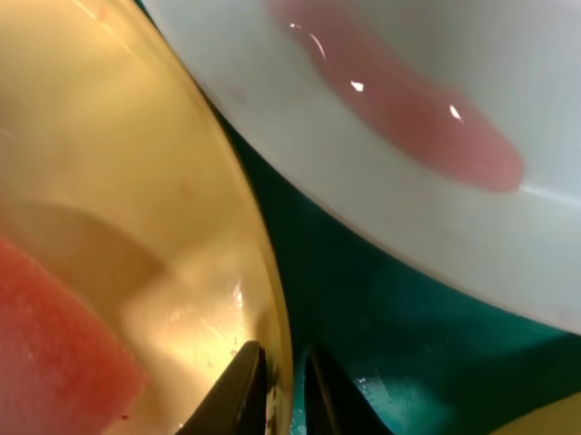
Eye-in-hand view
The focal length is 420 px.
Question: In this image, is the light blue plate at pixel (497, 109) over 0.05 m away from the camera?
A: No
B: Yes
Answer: B: Yes

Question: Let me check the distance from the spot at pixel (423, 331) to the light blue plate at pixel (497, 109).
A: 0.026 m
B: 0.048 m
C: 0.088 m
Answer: B: 0.048 m

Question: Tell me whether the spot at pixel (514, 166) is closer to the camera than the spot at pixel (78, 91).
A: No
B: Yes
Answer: B: Yes

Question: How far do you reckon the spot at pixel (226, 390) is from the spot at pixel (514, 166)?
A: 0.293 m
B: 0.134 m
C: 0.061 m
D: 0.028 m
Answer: C: 0.061 m

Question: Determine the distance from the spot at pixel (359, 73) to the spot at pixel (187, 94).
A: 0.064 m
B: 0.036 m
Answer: B: 0.036 m

